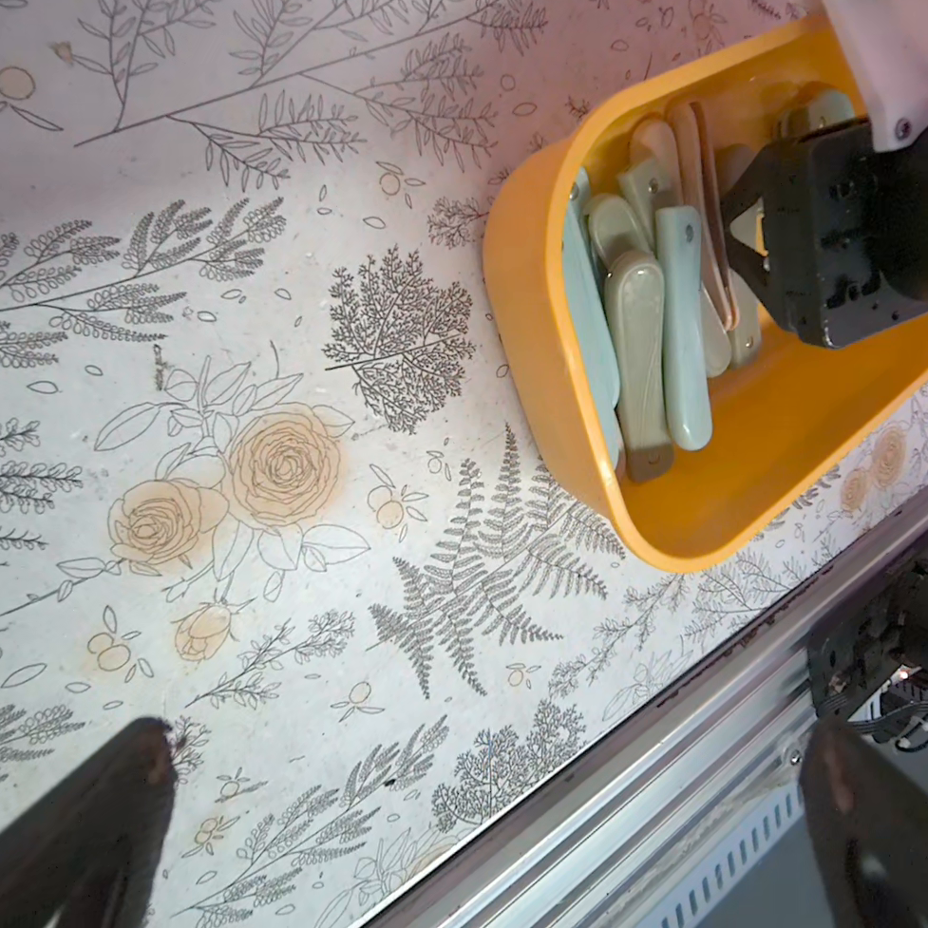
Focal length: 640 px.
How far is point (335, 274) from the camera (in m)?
0.22
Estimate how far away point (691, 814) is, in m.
0.36
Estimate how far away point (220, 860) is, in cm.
22.8
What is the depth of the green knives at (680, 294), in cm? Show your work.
Actual size ~ 9.6 cm
Edges: (675, 206), (690, 450)
Apparent size = sqrt((690 - 675)**2 + (450 - 206)**2) = 244 px
Depth = focal length * actual size / apparent size = 640 * 9.6 / 244 = 25.2 cm
